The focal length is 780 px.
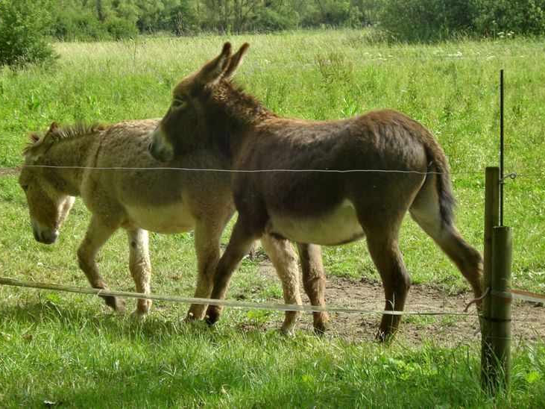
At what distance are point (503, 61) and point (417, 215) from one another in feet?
43.3

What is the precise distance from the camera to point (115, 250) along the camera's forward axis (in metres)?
8.76

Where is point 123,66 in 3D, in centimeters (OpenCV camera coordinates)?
(-388, -358, 2008)

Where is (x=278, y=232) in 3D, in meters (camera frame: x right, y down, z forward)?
(0.04, 0.21, 5.84)

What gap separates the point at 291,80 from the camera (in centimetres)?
1684

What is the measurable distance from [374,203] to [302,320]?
79.9 inches

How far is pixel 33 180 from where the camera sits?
7.34 metres

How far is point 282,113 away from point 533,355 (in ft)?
34.8

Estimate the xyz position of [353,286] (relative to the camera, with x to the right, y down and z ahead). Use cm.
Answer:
(79, 79, 758)

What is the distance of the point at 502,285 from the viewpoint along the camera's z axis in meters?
3.74

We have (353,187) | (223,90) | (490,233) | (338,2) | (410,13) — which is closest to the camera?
(490,233)

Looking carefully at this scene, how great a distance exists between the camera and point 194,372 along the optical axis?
4.68m

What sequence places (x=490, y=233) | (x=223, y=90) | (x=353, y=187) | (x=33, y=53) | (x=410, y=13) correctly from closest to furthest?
(x=490, y=233)
(x=353, y=187)
(x=223, y=90)
(x=33, y=53)
(x=410, y=13)

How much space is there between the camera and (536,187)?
10.1 m

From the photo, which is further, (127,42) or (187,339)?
(127,42)

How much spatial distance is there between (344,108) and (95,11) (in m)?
49.4

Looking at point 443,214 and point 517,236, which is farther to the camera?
point 517,236

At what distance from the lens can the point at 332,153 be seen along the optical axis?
17.7 feet

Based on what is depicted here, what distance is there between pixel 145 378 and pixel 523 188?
22.9 feet

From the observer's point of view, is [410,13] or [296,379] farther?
[410,13]

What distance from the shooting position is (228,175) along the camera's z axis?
20.7ft

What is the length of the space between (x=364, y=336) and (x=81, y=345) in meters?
2.15

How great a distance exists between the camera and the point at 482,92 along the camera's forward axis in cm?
1493
